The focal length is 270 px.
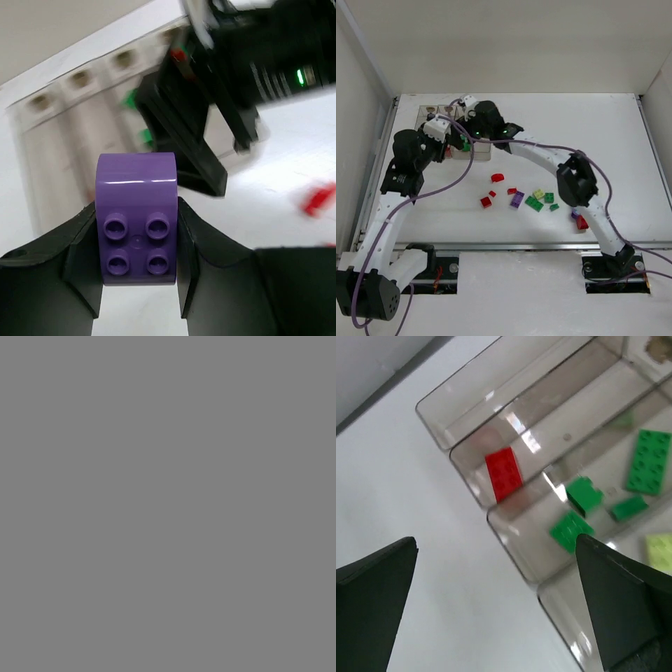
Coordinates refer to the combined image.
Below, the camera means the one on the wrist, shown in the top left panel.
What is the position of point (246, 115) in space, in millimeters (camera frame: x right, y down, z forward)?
(49, -33, 177)

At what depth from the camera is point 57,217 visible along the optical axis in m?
0.41

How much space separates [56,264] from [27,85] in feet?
1.78

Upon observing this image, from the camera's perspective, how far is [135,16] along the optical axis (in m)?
0.52

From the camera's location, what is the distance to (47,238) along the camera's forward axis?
8.6cm

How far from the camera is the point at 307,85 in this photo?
0.510 feet

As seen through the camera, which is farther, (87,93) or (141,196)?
(87,93)

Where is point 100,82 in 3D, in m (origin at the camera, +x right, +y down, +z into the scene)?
(-0.113, -0.144, 0.453)

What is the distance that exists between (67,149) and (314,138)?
370mm

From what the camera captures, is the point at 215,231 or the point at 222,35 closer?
the point at 215,231

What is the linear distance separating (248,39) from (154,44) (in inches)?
12.59

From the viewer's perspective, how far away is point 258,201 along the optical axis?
0.36m

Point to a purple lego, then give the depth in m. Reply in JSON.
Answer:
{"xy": [135, 182], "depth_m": 0.104}

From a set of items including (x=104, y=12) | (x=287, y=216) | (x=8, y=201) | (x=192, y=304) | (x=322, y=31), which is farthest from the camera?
(x=104, y=12)

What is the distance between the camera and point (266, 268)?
0.03m

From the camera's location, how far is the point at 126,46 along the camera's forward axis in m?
0.42

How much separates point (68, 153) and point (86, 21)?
25.2cm

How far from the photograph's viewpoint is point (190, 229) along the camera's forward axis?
0.10 m
